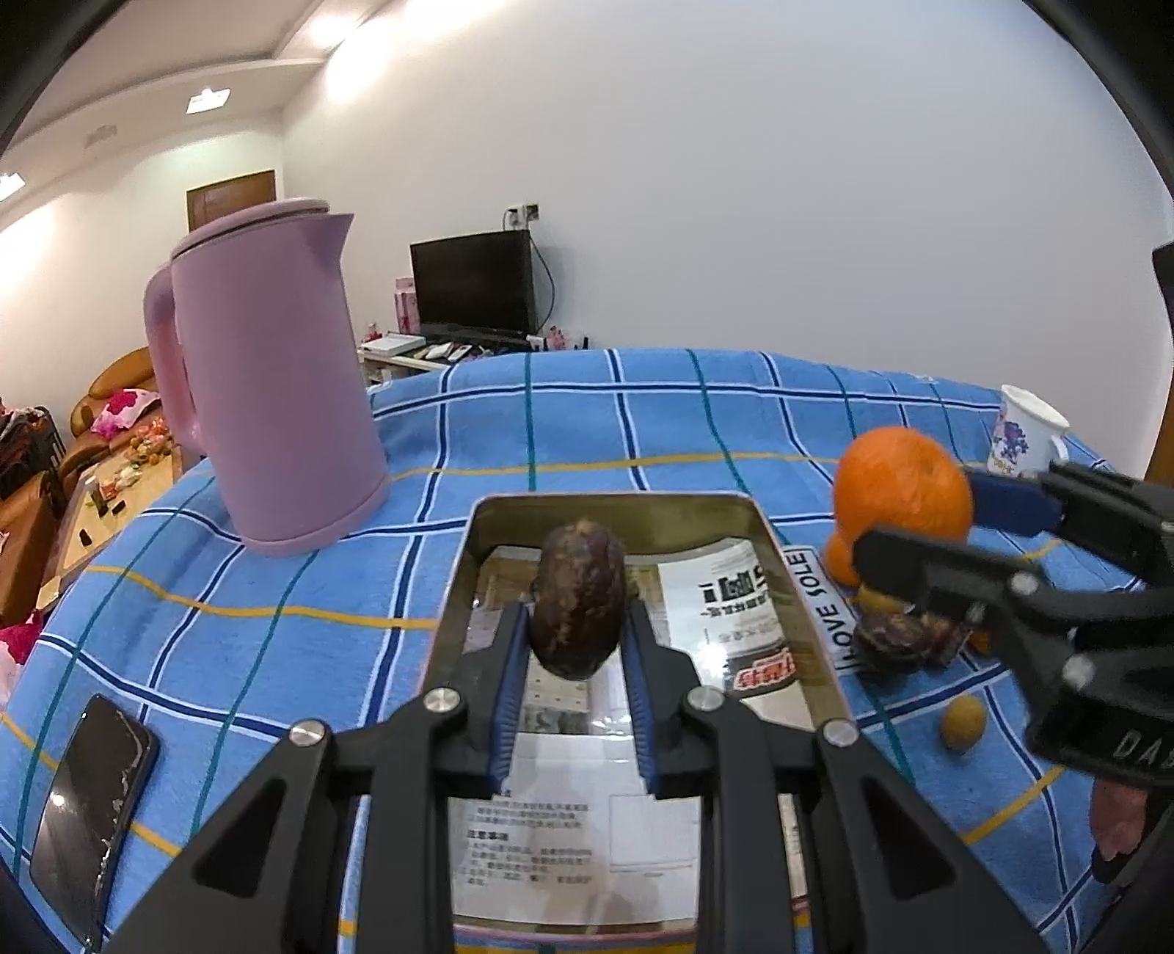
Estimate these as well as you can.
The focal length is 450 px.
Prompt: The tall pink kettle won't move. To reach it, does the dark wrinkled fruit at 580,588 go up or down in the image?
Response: up

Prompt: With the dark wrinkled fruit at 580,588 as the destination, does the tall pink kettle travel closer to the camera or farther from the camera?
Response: closer

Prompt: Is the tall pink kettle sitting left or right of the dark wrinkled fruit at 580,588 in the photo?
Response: left

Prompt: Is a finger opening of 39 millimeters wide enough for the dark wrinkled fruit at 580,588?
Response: yes

